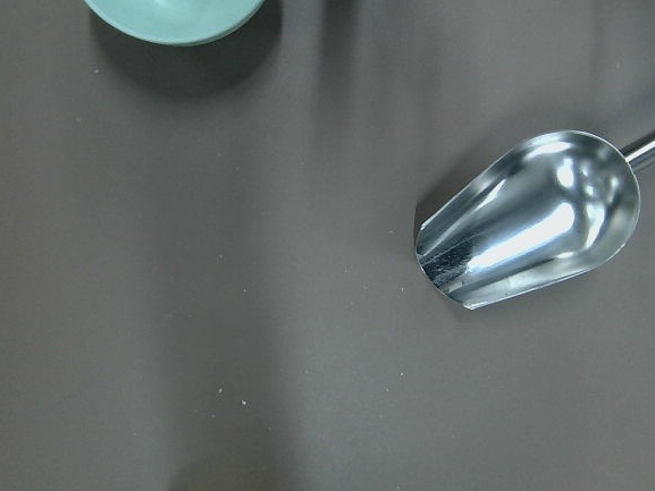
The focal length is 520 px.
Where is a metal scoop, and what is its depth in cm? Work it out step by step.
Pixel: (552, 210)
Opposite edges: (539, 136), (588, 270)
Span in the image = sqrt((588 - 539)^2 + (270 - 136)^2) = 143 px
Real span: about 9.6 cm
Distance = focal length * real span / span in the image = 520 * 9.6 / 143 = 34.9 cm
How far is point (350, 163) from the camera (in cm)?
38.0
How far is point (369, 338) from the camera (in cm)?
38.6
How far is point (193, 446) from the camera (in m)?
0.387
